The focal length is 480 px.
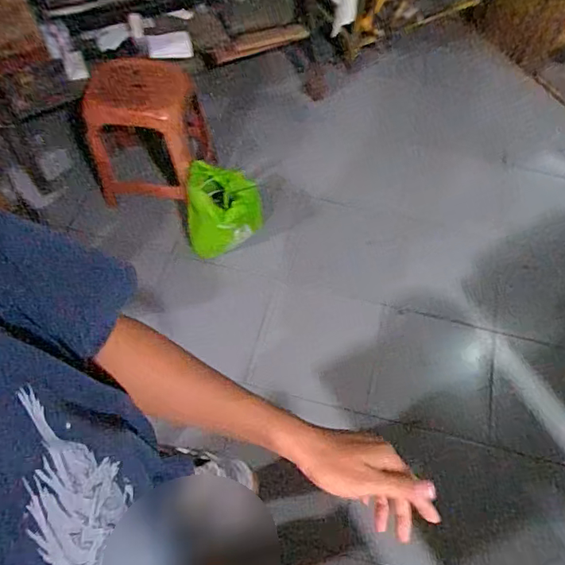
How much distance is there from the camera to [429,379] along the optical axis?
1.733 meters

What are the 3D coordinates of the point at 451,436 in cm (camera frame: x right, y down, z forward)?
(58.8, 53.6, 164.2)

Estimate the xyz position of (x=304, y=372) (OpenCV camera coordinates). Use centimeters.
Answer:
(8.6, 34.4, 182.9)

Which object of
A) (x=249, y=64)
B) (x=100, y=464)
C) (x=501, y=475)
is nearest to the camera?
(x=100, y=464)

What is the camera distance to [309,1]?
6.295 ft

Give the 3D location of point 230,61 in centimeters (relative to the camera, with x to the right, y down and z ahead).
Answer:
(-21.7, -91.8, 199.9)

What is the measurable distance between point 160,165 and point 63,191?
1.319 ft

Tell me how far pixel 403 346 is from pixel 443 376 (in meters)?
0.177

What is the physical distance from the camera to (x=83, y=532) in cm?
27.9

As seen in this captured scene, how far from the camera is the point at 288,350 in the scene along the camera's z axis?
1.870m

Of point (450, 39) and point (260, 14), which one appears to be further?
point (450, 39)

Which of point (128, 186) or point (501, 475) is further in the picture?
point (128, 186)

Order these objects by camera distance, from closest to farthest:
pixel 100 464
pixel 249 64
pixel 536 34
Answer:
pixel 100 464, pixel 249 64, pixel 536 34

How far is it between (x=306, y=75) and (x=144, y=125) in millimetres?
1020

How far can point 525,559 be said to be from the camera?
1.389 m

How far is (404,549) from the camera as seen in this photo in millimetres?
1369

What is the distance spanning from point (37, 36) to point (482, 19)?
6.523 feet

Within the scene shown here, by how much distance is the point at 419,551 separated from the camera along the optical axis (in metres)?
1.370

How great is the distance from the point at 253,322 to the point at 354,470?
4.798 ft

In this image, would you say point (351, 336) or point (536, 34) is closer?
point (351, 336)

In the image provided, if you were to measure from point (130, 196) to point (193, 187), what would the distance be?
25.5 cm

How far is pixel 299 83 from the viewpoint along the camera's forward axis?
227.6cm

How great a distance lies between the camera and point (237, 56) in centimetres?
201.9
